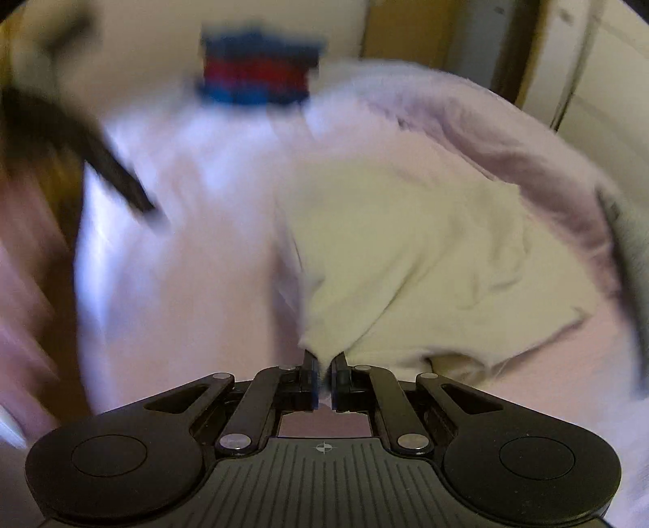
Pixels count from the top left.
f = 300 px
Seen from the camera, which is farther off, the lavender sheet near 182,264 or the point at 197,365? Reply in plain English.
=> Ranking the lavender sheet near 182,264 and the point at 197,365 by depth, the farther comes out as the lavender sheet near 182,264.
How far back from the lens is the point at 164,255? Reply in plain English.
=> By my estimate, the point at 164,255 is 30.2 centimetres from the camera.
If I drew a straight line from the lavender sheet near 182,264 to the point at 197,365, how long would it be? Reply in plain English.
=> Measured in 3D, the distance from the lavender sheet near 182,264 to the point at 197,365 is 11.9 centimetres.
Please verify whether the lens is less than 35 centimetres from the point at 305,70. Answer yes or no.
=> no
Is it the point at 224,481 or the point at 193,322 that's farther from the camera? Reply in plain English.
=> As for the point at 224,481 and the point at 193,322, the farther away is the point at 193,322.
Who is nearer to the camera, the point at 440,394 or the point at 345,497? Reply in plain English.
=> Between the point at 440,394 and the point at 345,497, the one closer to the camera is the point at 345,497.
